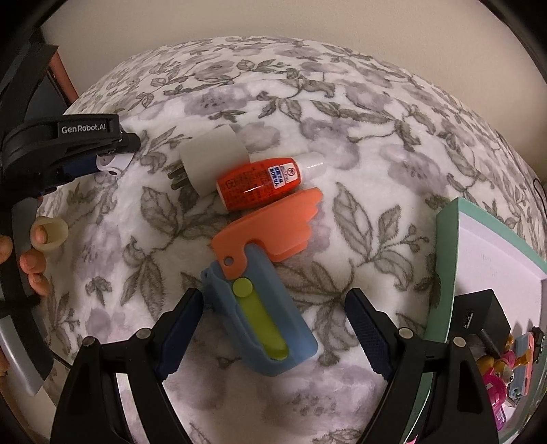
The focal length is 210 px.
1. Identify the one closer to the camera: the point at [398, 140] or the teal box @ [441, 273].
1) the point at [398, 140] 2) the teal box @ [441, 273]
2
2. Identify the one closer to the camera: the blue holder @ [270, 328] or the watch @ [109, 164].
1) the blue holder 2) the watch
1
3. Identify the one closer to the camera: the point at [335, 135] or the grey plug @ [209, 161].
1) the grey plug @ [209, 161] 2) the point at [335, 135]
1
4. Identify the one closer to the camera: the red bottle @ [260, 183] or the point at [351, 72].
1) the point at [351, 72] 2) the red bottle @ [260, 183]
2
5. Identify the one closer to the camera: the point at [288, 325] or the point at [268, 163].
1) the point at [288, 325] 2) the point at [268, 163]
1
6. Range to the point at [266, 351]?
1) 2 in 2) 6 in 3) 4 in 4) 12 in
3
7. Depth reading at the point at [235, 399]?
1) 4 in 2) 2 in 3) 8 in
1
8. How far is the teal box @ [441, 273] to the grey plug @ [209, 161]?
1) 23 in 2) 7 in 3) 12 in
2
